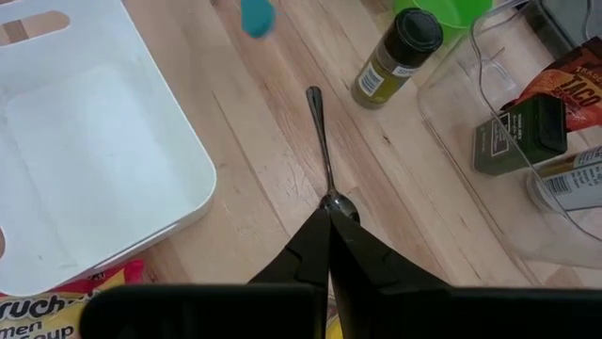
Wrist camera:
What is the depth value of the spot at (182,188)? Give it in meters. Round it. 0.28 meters
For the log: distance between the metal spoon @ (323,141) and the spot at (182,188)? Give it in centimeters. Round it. 15 centimeters
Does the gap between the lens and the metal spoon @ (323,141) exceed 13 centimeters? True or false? true
